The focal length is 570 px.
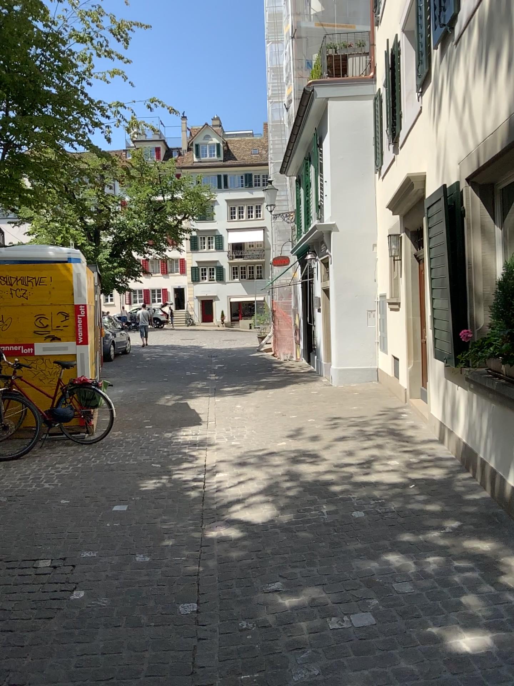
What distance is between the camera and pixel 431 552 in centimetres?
334

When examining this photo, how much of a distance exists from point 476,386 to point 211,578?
2.33 m

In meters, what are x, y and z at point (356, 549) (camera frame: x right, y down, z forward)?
(0.59, 1.26, 3.46)

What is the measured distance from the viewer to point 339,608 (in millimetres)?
2820

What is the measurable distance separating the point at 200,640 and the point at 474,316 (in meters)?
3.26

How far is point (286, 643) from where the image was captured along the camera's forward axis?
259 centimetres

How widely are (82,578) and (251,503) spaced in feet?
4.87

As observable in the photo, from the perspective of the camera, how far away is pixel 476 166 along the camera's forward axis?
4.07 metres

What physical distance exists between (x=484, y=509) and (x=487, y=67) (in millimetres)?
2957

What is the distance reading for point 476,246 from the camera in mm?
4586

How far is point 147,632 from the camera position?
2.75m

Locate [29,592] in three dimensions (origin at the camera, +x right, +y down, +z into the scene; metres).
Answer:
(-1.25, 1.38, 3.14)

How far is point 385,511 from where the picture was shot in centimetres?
401

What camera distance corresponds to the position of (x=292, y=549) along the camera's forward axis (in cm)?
355

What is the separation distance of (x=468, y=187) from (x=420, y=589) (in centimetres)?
306

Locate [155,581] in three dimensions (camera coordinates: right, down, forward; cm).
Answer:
(-59, 137, 325)

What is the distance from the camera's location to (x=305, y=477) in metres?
4.96
